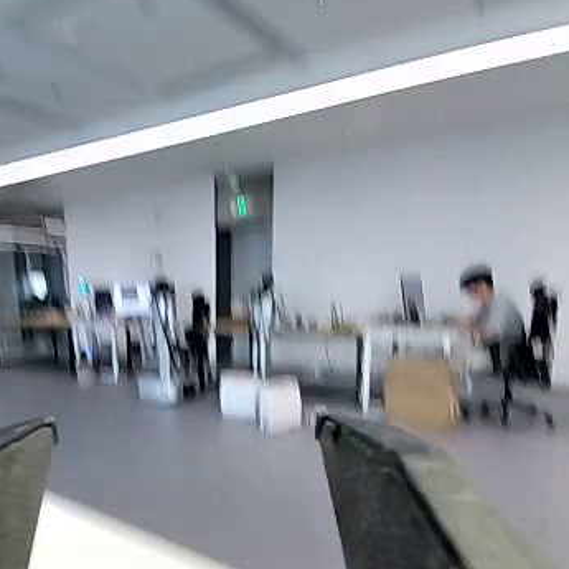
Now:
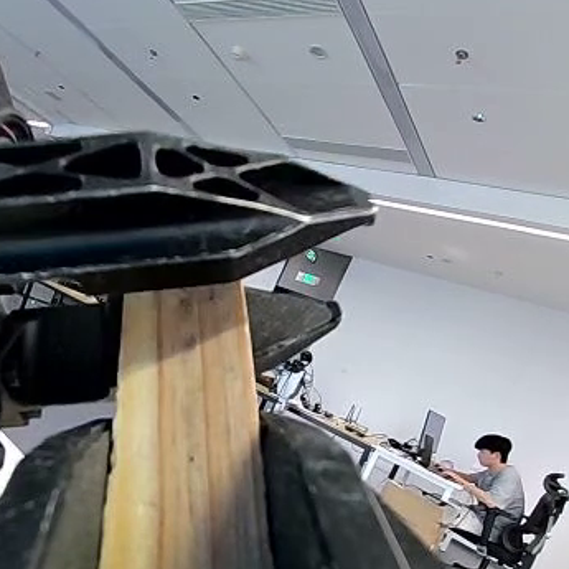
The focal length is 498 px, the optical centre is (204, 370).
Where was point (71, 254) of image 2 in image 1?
moved
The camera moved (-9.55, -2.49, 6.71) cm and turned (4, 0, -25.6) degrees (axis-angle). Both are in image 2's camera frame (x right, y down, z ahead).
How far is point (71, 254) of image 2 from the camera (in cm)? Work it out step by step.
Same point in image 1: it moved, so can't triangulate
Depth by eye ≈ 8.1 cm
